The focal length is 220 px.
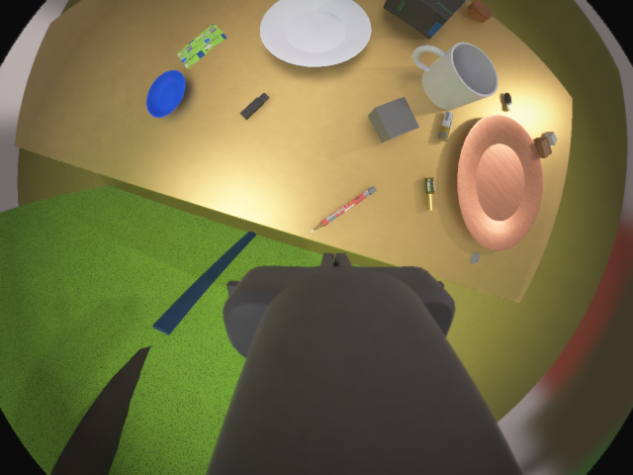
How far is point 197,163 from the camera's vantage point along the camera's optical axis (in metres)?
0.307

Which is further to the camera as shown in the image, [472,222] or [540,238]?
[540,238]

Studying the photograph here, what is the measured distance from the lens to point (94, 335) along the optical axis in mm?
269

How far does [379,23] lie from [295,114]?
0.736ft

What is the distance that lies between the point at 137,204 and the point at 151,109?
102.5 cm

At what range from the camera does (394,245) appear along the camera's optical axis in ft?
1.125

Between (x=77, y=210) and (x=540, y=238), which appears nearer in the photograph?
(x=540, y=238)

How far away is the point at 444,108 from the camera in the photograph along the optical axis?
0.895 ft

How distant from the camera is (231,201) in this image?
325mm

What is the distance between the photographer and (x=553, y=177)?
11.55 inches

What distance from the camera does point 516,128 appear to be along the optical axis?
0.259 meters

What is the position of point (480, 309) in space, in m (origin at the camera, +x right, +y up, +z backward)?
(1.244, -0.545, -1.320)

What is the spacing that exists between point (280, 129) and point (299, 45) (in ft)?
0.473

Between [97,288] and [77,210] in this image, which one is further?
[77,210]

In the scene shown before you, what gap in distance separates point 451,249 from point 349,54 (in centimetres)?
35.5

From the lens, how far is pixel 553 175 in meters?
0.292

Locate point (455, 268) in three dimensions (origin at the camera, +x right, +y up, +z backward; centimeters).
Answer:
(25.6, -5.7, -35.5)
